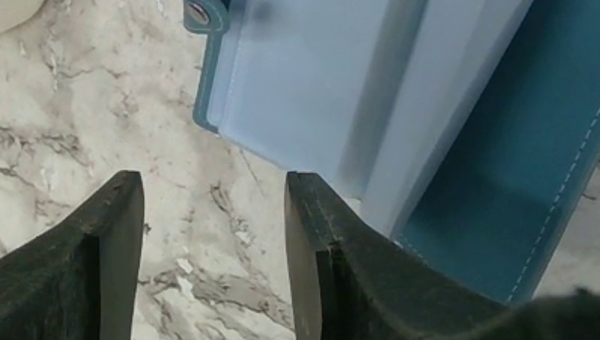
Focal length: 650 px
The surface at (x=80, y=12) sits 293 mm from the camera.
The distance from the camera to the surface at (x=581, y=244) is 213 mm.
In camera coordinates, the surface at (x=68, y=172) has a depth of 322 mm.
